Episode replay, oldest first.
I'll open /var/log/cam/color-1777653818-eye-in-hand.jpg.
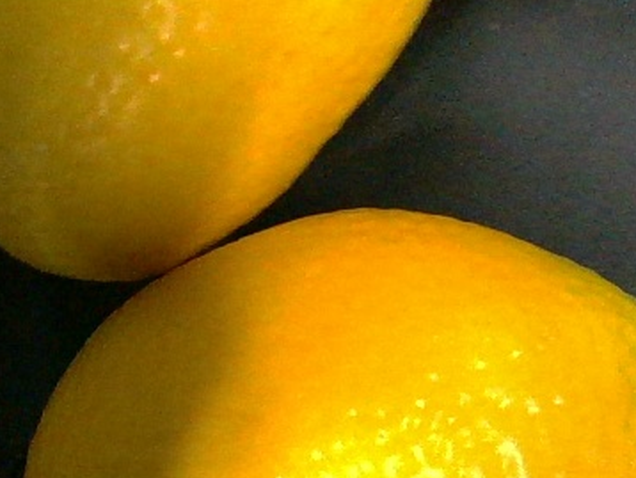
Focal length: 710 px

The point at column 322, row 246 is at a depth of 3.0 inches.
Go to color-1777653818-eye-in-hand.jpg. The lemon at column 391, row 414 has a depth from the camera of 2.5 inches.
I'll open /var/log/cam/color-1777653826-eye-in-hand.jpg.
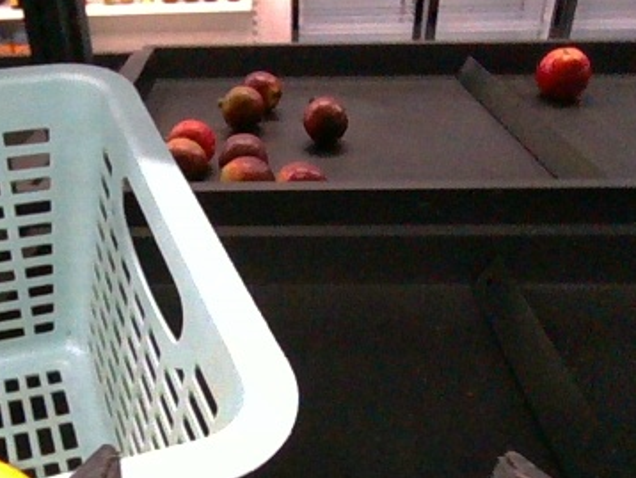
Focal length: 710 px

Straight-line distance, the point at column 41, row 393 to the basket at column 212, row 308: 10.2 inches.
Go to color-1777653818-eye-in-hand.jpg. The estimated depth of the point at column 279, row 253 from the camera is 3.0 inches.
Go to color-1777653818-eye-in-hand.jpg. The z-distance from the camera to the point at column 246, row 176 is 3.2 inches.
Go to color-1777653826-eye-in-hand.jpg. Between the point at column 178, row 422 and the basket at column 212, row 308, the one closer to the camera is the basket at column 212, row 308.
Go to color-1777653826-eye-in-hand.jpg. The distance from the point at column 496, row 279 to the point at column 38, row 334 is 23.9 inches.
